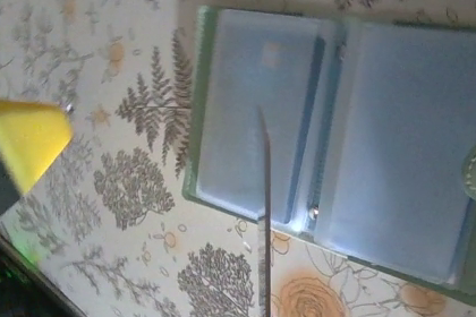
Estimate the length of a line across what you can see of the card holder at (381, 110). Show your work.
Real size ≈ 9.9 cm
Edge pixels: (371, 266), (390, 23)
Size in the image = √((390 − 371)² + (266 − 23)²) = 244 px
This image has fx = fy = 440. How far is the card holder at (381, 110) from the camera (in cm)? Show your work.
Depth = focal length × real size / size in the image = 440 × 9.9 / 244 = 17.9 cm
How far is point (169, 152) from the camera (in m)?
0.262
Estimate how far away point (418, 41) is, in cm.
16.6
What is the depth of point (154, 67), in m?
0.259
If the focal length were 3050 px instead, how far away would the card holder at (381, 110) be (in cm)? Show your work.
Depth = focal length × real size / size in the image = 3050 × 9.9 / 244 = 123.8 cm
